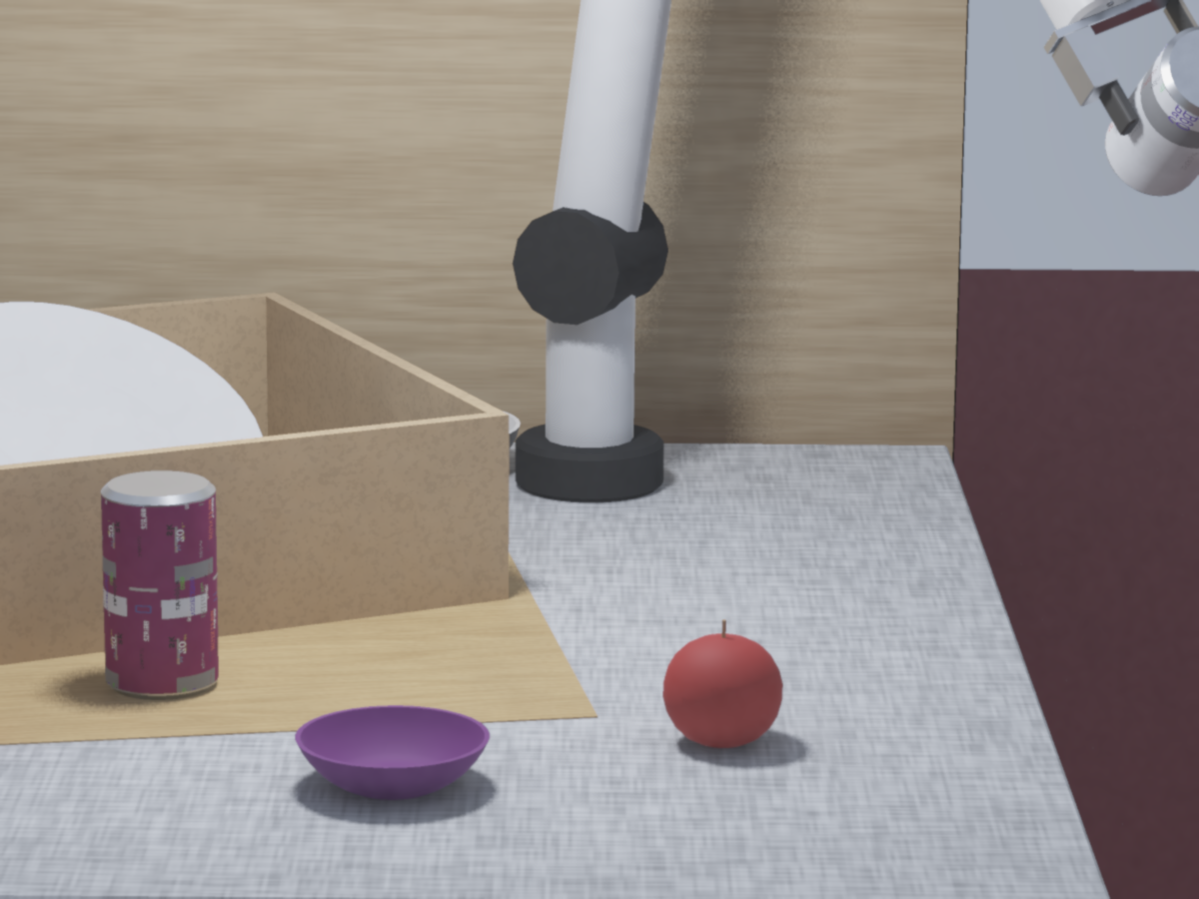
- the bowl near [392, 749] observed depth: 7.0 feet
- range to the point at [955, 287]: 9.4 feet
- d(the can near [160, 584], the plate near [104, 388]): 1.1 feet
